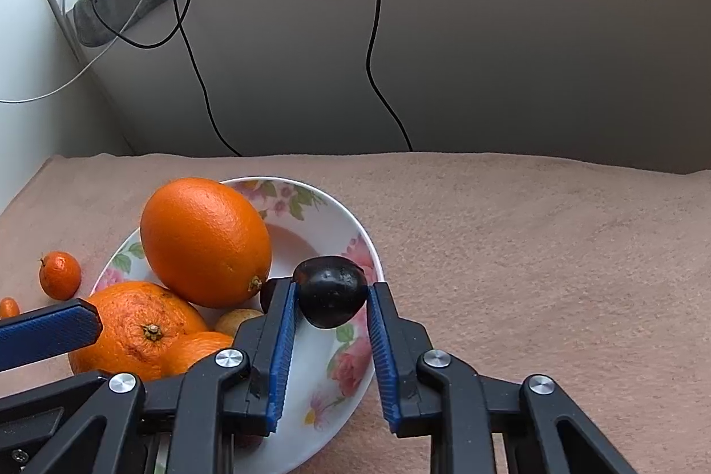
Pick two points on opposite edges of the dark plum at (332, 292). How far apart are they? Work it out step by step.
Real span: about 2.5 cm
Edge pixels: (325, 256), (339, 326)
Apparent span = sqrt((339 - 325)^2 + (326 - 256)^2) = 71 px
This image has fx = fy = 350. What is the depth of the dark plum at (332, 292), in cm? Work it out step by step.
Depth = focal length * real span / apparent span = 350 * 2.5 / 71 = 12.3 cm
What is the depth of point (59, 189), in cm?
35.0
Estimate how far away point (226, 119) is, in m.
0.443
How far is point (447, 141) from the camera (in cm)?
37.5
